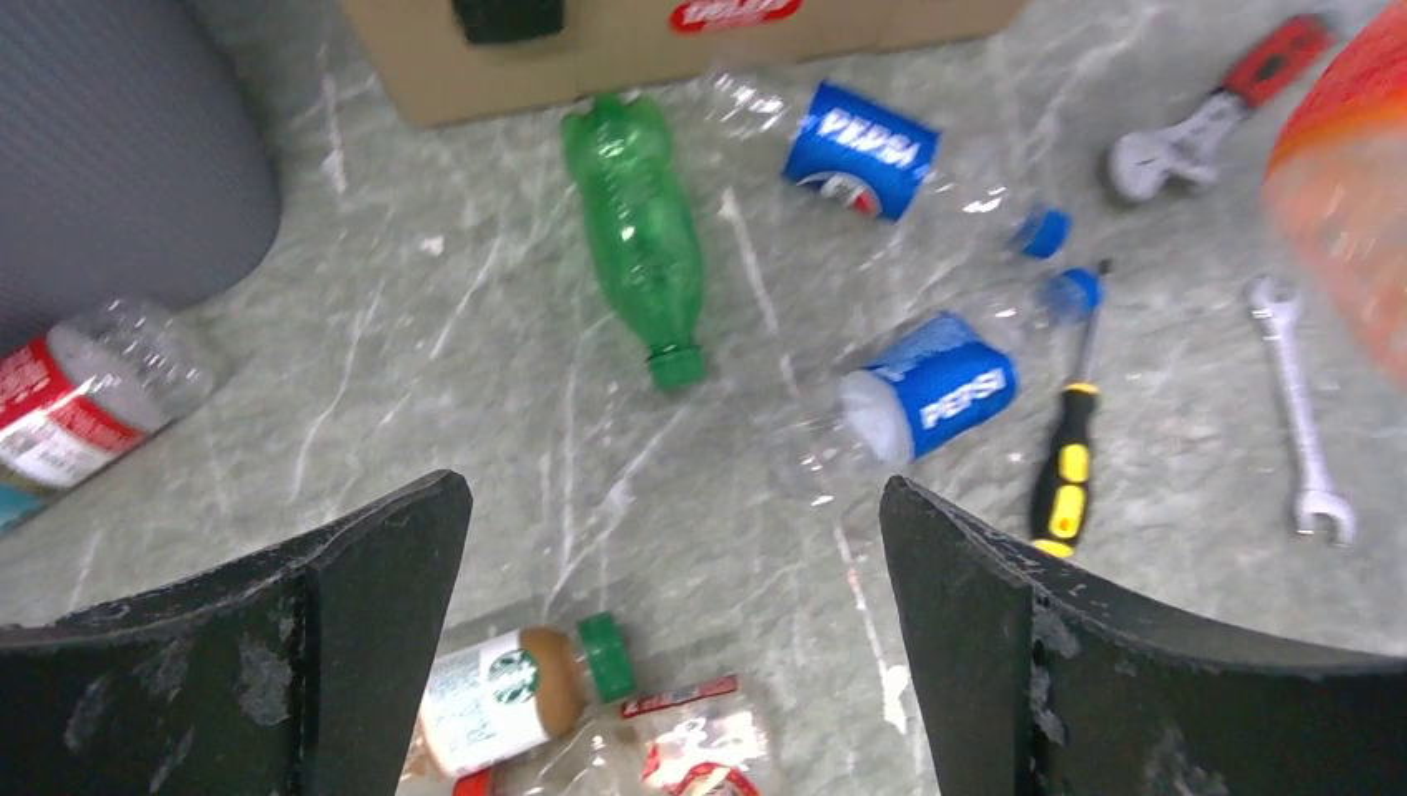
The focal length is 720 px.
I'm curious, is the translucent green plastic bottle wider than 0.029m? Yes.
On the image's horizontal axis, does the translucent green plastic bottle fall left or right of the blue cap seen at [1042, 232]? Left.
